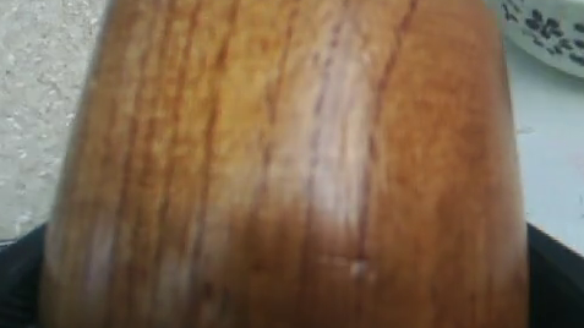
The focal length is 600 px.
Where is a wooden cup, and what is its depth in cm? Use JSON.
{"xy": [287, 252], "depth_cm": 6.7}
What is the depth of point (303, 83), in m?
0.072
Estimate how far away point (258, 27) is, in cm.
7.4
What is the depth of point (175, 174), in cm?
7.1
